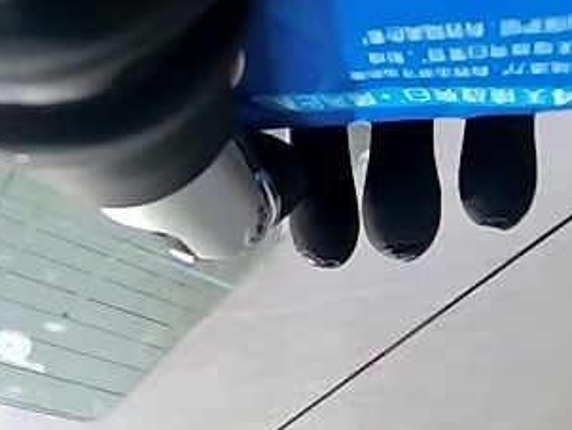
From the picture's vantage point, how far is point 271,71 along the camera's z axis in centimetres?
8.8

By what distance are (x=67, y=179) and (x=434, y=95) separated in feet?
0.170

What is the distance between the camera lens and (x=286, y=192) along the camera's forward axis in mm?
117

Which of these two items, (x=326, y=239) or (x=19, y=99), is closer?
(x=19, y=99)

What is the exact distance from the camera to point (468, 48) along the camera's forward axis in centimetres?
7.7

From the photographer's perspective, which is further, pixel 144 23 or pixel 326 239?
pixel 326 239

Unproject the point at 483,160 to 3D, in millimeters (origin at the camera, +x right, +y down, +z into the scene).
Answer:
(47, -13, 135)

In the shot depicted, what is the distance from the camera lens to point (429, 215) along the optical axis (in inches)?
5.34

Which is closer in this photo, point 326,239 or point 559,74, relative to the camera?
point 559,74

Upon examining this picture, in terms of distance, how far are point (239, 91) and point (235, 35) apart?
0.024m

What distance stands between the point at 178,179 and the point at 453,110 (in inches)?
1.67

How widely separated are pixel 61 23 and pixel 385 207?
0.091 m

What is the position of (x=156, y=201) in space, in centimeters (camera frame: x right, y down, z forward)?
(-1.8, -0.2, 8.9)

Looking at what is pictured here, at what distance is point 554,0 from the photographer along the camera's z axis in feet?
0.228

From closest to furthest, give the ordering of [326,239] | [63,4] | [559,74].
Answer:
[63,4], [559,74], [326,239]

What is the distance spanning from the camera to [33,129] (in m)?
0.066

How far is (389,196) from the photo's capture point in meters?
0.134

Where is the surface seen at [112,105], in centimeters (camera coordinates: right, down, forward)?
(-1.8, -1.2, 6.5)

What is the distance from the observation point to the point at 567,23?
0.234ft

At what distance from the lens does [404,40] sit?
78 millimetres

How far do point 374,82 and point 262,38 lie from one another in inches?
0.67

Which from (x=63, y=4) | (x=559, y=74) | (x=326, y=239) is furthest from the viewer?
(x=326, y=239)

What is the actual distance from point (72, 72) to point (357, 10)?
0.120 feet
